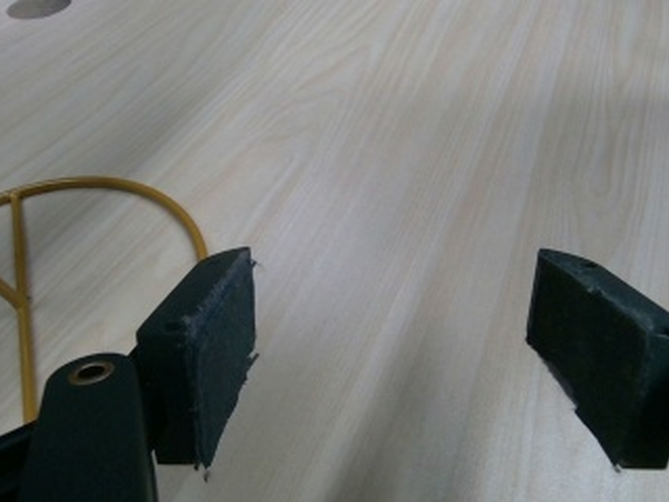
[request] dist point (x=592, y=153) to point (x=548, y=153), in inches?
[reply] Approx. 1 inch.
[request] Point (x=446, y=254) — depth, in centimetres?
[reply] Approx. 21 centimetres.
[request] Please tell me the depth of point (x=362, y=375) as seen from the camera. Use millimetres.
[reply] Approx. 174 millimetres.
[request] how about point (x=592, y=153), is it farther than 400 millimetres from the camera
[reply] Nope.
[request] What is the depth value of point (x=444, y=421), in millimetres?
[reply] Approx. 162 millimetres.
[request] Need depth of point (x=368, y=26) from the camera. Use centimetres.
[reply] Approx. 34 centimetres.
